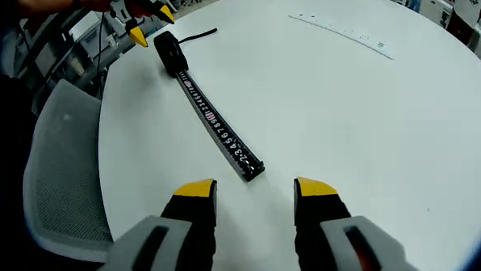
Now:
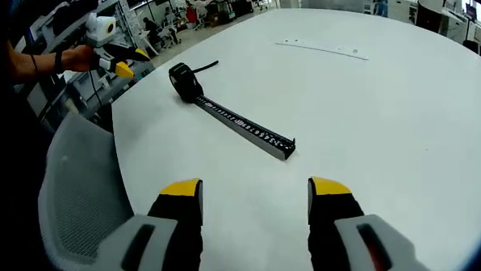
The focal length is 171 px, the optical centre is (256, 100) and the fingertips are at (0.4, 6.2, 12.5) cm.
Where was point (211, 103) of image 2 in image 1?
[190, 83]
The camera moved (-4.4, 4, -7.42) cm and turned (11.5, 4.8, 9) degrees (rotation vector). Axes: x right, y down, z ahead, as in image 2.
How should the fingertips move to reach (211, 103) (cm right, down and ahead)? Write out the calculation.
Same point in image 1: (190, 83)
Lens distortion: small
Corrected for the turn = (190, 83) rotated by (-11.5, -4.8, -9) degrees = (173, 130)
Parallax in x = 173 - 211 = -38 px
Pixels from centre = 173 - 256 = -83 px
Depth = (focal length * move right - pixels from centre * move ahead) / parallax = (171 * (-4.4) - (-83) * (-7.42)) / (-38) = (-752.4 - 615.86) / (-38) = -1368.26 / (-38) = 36.0 cm
Right of the camera ~ -9.9 cm
Down from the camera ~ 0.8 cm
Offset = (right, down, depth) - fingertips = (-9.9, 0.8, 36.0) - (0.4, 6.2, 12.5) = (-10.3, -5.4, 23.5) cm
Would closing now pinch that exact spot? no
